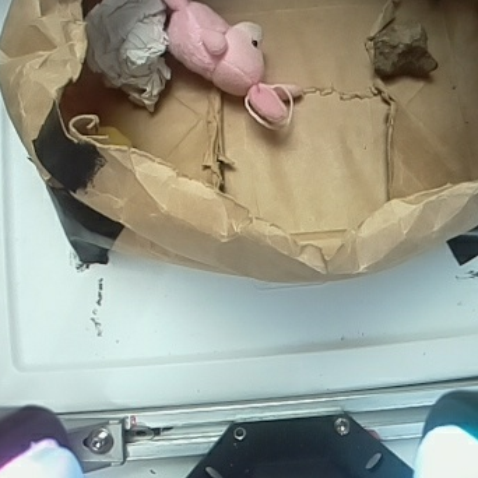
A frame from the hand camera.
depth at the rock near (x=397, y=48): 26.3 cm
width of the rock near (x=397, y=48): 3.3 cm
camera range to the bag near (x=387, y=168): 28.1 cm
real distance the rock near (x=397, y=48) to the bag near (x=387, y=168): 7.0 cm
